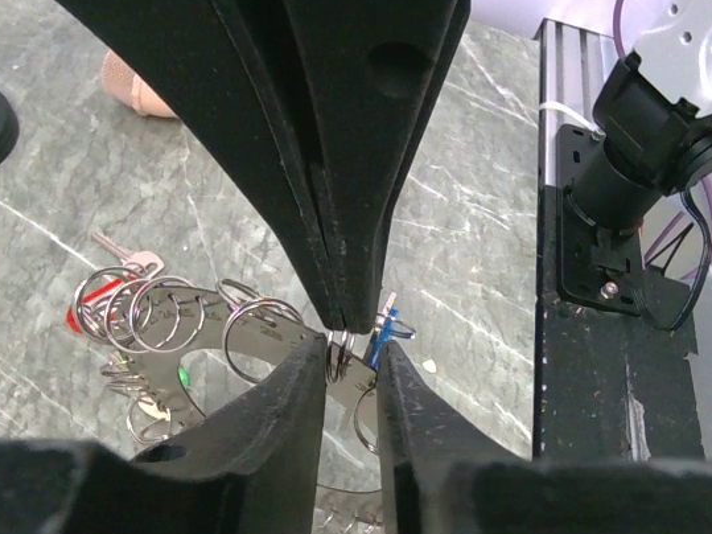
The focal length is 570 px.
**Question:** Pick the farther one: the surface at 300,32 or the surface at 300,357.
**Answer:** the surface at 300,357

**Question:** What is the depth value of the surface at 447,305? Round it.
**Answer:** 40 cm

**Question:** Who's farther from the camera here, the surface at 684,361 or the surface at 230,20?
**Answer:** the surface at 684,361

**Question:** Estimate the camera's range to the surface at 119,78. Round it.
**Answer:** 42 cm

